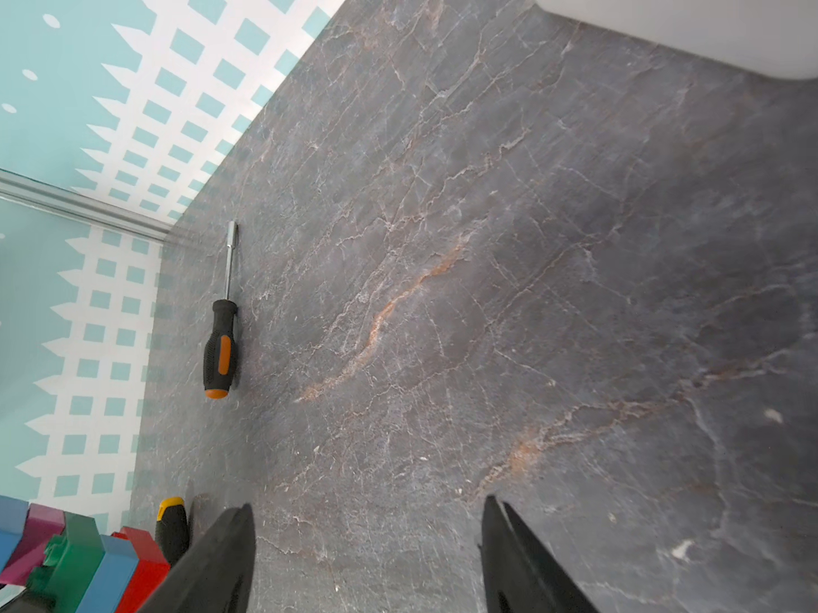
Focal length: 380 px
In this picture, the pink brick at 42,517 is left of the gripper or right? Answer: left
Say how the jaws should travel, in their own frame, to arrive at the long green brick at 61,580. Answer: left: 6in; down: 4in; forward: 2in
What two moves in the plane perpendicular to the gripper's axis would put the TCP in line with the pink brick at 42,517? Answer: left: 7in; down: 4in
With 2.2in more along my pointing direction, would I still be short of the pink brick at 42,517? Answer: yes
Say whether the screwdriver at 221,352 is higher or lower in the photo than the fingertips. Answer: higher
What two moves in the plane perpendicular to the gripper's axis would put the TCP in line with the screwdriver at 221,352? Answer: left: 6in; down: 4in
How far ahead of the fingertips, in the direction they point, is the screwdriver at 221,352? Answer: 10in
